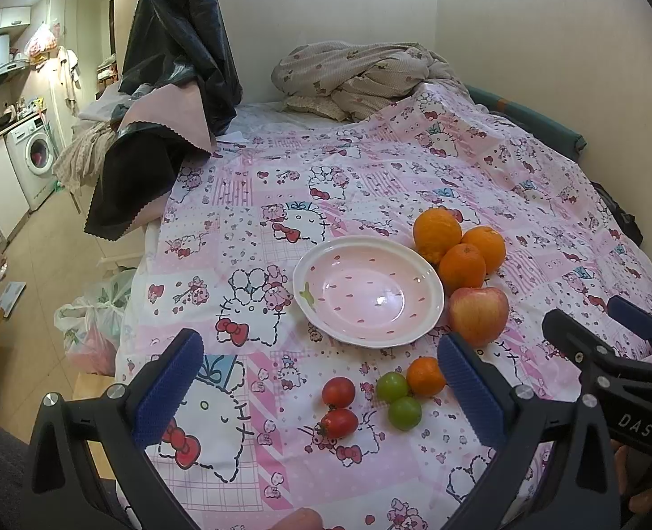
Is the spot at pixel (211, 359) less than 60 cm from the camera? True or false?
True
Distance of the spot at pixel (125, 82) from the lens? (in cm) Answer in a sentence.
The distance from the camera to the spot at pixel (125, 82) is 62.4 cm.
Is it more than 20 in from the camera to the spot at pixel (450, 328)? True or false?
False
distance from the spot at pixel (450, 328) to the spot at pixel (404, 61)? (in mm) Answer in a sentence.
The spot at pixel (450, 328) and the spot at pixel (404, 61) sit about 957 mm from each other.
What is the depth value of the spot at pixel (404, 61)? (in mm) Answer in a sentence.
The spot at pixel (404, 61) sits 783 mm from the camera.
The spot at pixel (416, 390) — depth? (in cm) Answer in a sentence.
From where the picture was taken, the spot at pixel (416, 390) is about 25.1 cm away.
